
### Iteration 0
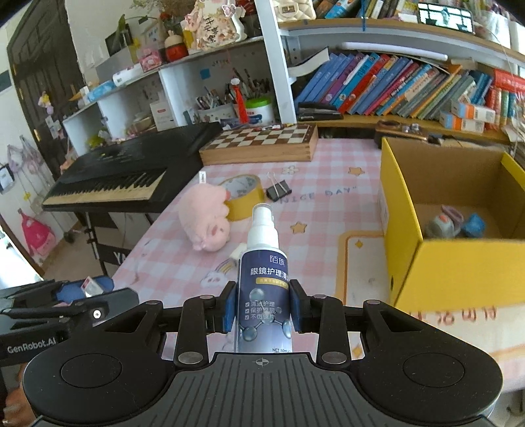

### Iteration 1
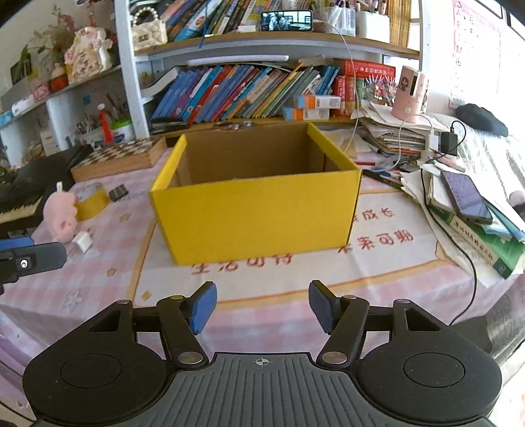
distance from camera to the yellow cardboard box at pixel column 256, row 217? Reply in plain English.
In camera coordinates, the yellow cardboard box at pixel column 256, row 217 has a depth of 28.0 cm.

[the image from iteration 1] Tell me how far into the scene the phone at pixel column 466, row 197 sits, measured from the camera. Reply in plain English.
The distance from the camera to the phone at pixel column 466, row 197 is 32.4 cm.

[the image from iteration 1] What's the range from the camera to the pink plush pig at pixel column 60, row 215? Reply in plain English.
The pink plush pig at pixel column 60, row 215 is at a depth of 33.9 cm.

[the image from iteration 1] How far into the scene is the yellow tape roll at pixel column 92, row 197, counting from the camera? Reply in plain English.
Measured from the camera, the yellow tape roll at pixel column 92, row 197 is 41.4 cm away.

